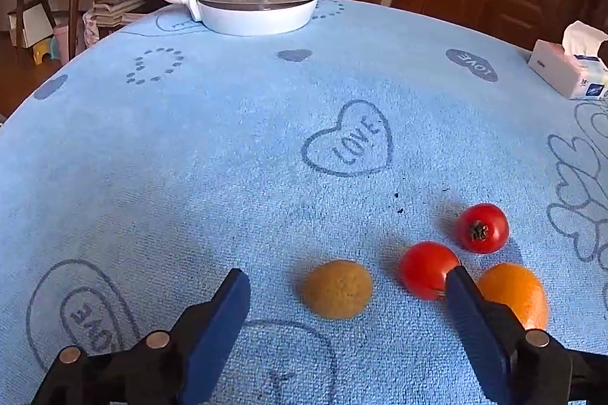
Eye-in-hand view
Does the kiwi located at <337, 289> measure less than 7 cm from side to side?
yep

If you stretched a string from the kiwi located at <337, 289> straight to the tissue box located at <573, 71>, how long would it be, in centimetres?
Best guess: 42.2 cm.

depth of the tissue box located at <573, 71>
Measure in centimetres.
Roughly 35.0 cm from the viewpoint.

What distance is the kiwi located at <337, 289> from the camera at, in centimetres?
The depth is 12.8 cm.

